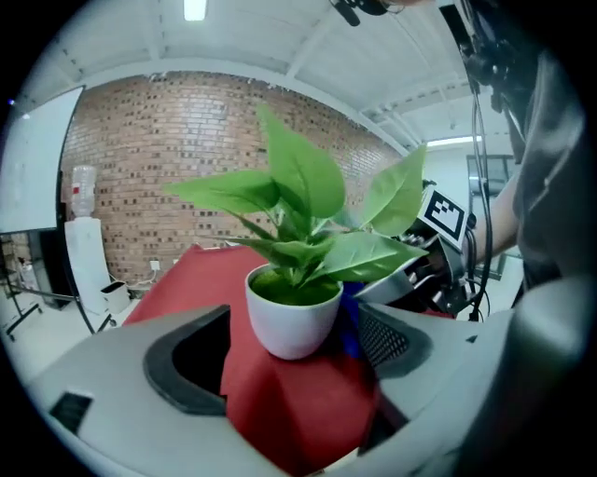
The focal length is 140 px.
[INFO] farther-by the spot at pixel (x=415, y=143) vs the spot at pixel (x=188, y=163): 6.0 ft.
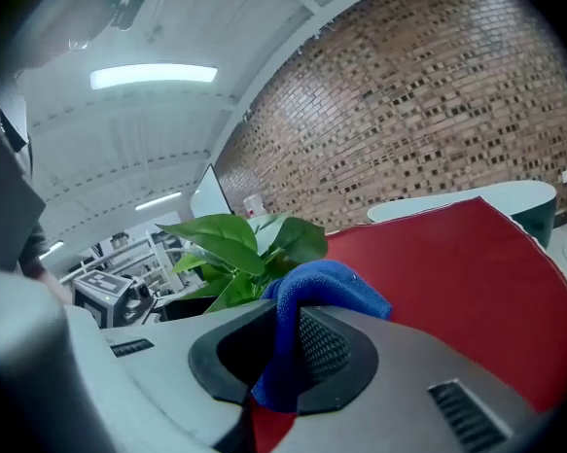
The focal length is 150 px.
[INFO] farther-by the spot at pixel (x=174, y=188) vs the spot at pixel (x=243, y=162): 7.0 ft.
